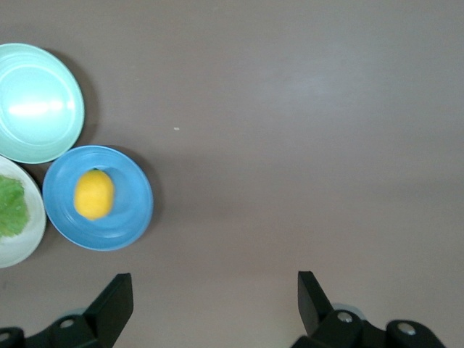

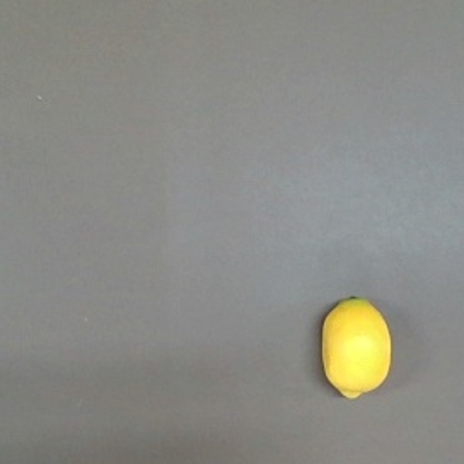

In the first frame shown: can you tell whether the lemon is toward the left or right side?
left

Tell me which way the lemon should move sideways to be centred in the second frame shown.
left

